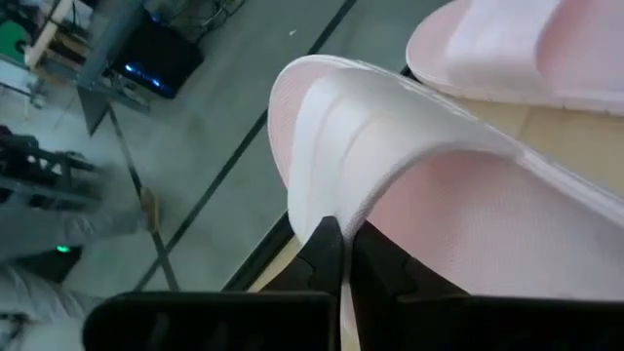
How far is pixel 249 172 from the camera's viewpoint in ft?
5.540

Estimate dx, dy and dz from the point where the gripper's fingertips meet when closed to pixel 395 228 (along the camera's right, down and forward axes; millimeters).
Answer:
(26, 3, 32)

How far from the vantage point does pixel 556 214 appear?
0.408 feet

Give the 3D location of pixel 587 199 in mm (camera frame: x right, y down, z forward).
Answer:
(106, 8, 122)

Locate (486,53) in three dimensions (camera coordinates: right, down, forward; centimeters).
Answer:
(12.0, -8.9, 22.0)

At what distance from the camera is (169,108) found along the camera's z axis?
7.865 feet

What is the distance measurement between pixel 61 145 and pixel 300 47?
3.048 m

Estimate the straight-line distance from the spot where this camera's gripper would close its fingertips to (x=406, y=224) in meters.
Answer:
0.045

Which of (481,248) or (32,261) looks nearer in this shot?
(481,248)

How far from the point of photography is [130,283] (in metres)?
1.985

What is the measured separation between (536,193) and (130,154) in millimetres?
2912

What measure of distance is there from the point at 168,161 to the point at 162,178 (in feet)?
0.419

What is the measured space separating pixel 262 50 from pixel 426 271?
2.082 meters

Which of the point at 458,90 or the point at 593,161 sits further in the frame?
the point at 458,90

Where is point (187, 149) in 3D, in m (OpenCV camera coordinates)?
(-0.841, -0.201, 2.083)

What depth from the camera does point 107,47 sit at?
6.418 ft

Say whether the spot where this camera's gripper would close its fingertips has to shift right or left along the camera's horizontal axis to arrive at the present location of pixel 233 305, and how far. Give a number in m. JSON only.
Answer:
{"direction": "left", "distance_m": 0.019}

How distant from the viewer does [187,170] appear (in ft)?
6.610

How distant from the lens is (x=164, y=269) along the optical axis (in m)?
1.830

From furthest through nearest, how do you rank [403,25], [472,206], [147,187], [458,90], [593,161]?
1. [147,187]
2. [403,25]
3. [458,90]
4. [593,161]
5. [472,206]

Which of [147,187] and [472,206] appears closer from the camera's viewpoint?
[472,206]

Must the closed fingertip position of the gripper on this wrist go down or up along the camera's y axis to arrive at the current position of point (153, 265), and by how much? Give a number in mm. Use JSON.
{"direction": "down", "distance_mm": 500}

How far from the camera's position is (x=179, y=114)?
2277 mm

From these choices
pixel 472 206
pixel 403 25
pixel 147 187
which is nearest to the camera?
pixel 472 206

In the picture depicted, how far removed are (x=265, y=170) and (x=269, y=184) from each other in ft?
0.308

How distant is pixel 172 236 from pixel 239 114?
837 mm

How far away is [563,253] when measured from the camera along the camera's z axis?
12.7 cm
